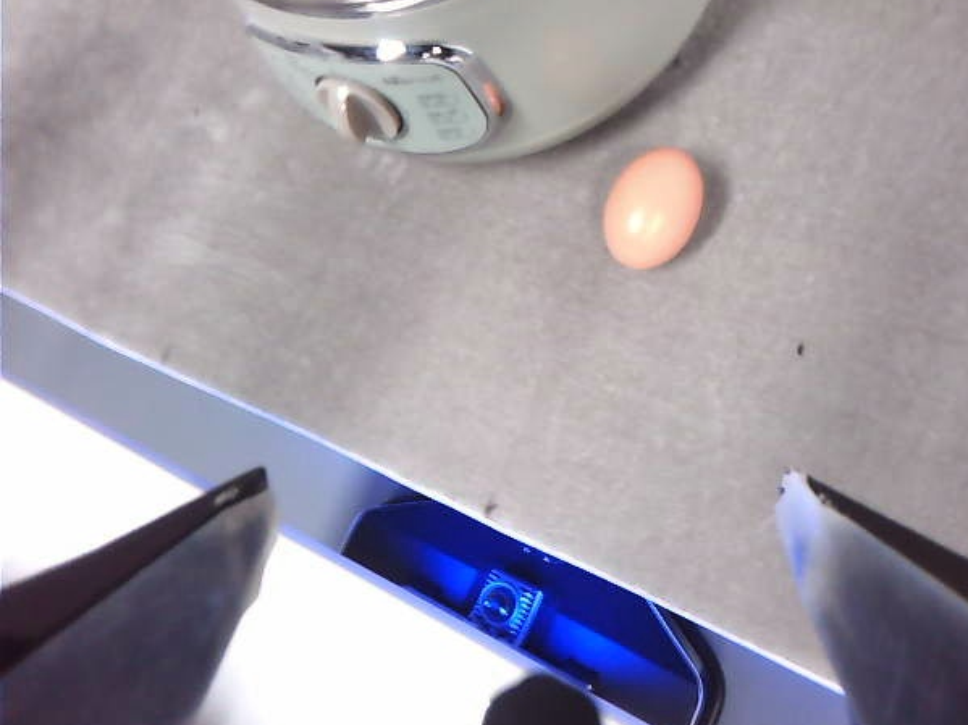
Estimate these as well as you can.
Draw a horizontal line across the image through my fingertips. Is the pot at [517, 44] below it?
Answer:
No.
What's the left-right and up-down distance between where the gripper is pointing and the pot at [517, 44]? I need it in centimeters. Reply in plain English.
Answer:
To face the pot head-on, the hand should translate 0 centimeters to the left and 8 centimeters up.
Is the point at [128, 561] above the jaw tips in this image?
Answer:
No.
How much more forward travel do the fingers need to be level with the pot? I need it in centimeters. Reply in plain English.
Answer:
Looking down the gripper's axis, the fingertips are behind the pot by 20 centimeters.
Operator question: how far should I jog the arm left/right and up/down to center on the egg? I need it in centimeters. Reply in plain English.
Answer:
Lining the jaws up with the egg requires a translation of 6 centimeters to the right and 1 centimeter up.
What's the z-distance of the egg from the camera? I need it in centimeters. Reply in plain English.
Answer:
Seen from the camera, the egg lies at a depth of 33 centimeters.
